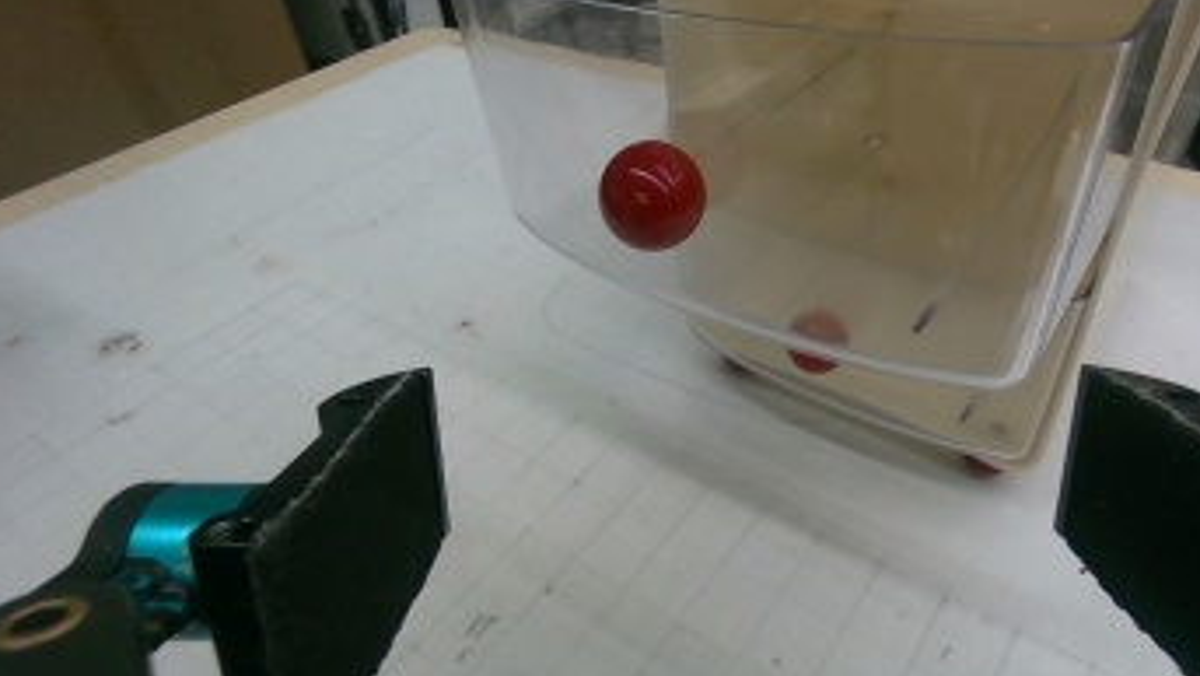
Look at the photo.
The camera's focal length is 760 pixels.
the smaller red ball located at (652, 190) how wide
1.6 centimetres
